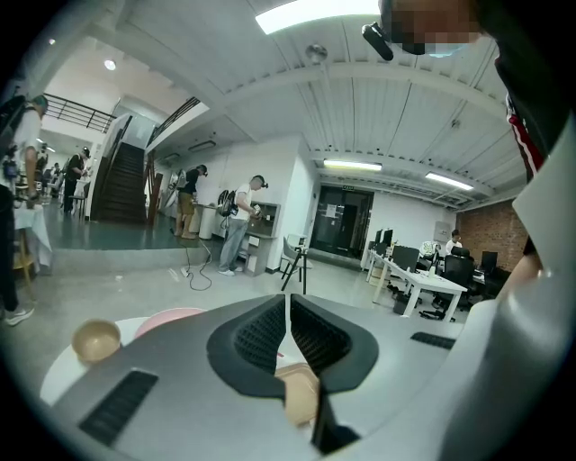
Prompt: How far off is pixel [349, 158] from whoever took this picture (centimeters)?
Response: It's roughly 290.8cm from the lens.

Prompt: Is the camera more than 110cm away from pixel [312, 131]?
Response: Yes.

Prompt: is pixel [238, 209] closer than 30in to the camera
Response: No.

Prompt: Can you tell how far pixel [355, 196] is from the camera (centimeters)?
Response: Somewhere near 463.7cm.

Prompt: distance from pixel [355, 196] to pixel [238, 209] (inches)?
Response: Straight line: 167.6in.

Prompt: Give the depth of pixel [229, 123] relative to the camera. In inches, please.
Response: 99.5in, roughly.

